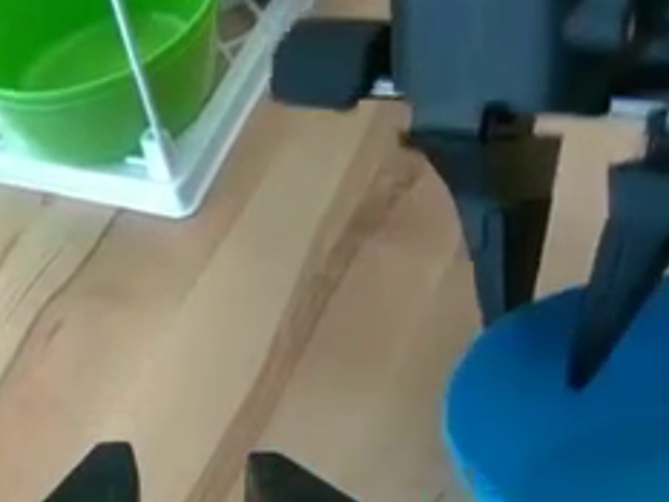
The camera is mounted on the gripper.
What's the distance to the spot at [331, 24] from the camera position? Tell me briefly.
About 30.5 centimetres from the camera.
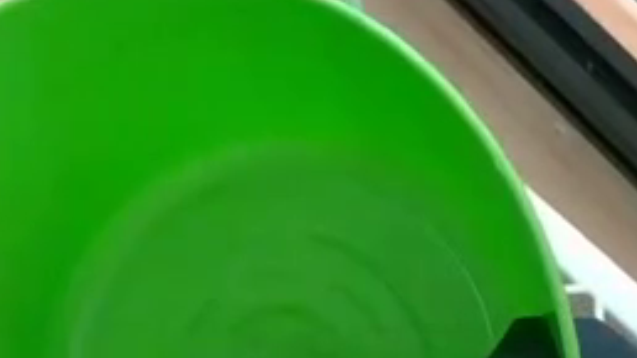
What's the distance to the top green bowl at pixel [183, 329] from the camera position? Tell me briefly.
About 14.7 centimetres from the camera.
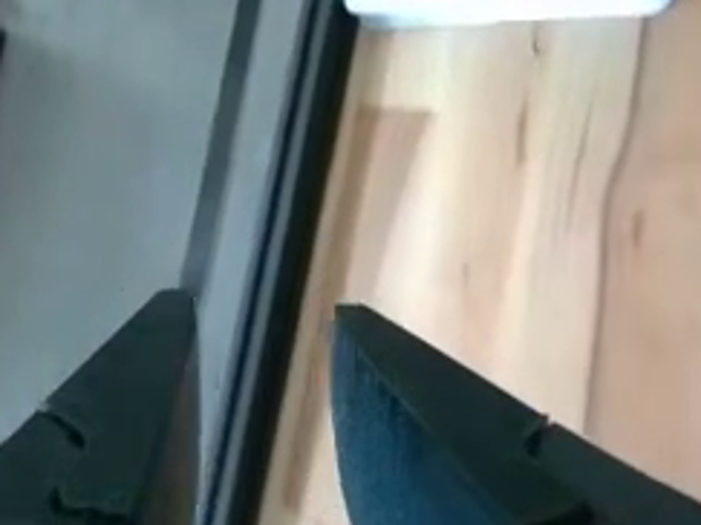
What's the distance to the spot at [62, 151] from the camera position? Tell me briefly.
About 220.2 centimetres from the camera.
